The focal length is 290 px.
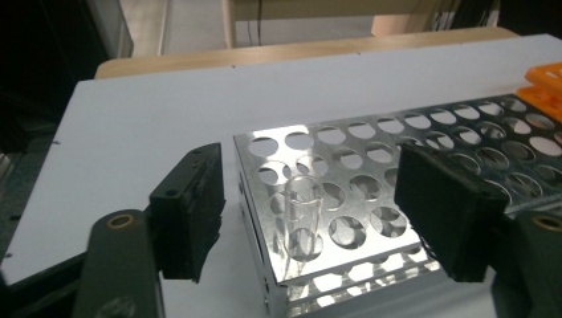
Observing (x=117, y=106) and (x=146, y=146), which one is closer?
(x=146, y=146)

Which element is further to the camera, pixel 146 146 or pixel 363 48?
pixel 363 48

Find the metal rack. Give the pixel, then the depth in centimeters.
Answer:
[378, 191], 15.9 centimeters

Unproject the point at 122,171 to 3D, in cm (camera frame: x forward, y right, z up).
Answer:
(25.7, -14.1, -1.2)

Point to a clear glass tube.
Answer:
(301, 221)

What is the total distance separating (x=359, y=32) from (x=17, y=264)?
2.359 meters

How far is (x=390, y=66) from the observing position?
0.421 metres

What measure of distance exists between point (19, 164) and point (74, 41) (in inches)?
21.99

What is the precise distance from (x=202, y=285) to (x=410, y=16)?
6.079 ft

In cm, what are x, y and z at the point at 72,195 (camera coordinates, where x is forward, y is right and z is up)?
(23.7, -17.3, -3.1)

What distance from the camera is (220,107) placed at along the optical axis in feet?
1.091

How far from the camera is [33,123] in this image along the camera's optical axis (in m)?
1.264

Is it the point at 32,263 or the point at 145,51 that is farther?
the point at 145,51

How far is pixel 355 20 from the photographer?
2.341 metres

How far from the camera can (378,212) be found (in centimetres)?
14.9

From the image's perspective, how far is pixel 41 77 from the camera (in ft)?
3.676

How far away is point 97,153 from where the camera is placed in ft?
0.896

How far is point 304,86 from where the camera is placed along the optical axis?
1.225 feet

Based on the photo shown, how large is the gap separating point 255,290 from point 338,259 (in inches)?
3.19

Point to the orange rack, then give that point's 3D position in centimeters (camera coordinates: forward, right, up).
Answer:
[544,82], at (32.0, 29.7, 8.5)
